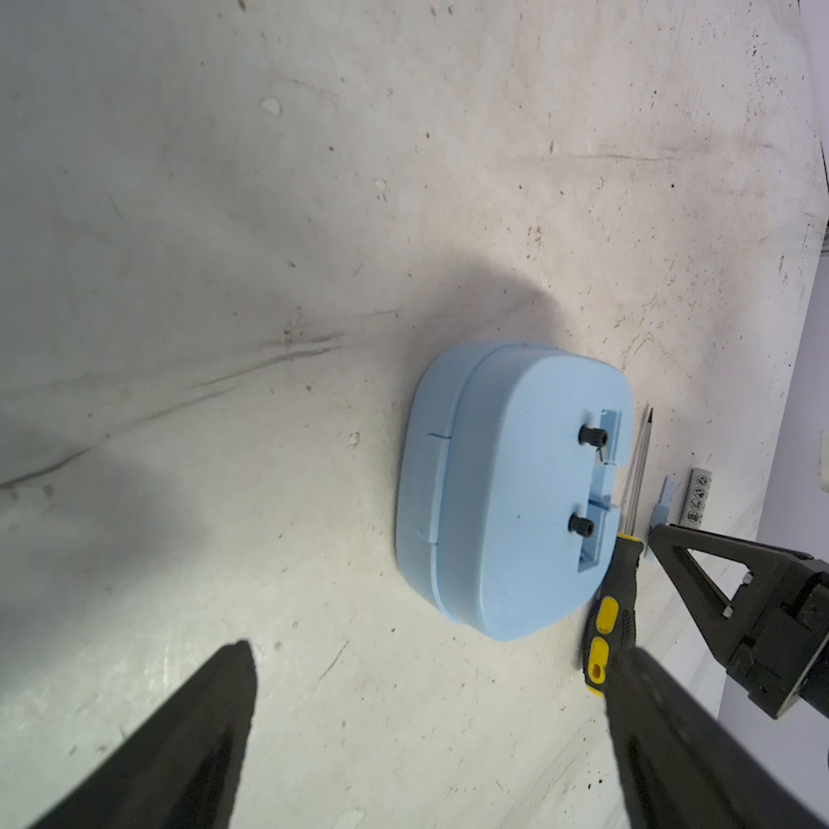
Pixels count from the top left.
- distance left right from fingers to the screwdriver at pixel (x=611, y=617), in centimeters?
- Right: 9.8 cm.
- After a 20 cm push forward along its pointing axis, is the end effector still shy of the screwdriver at pixel (x=611, y=617)? Reply YES or NO.
- NO.
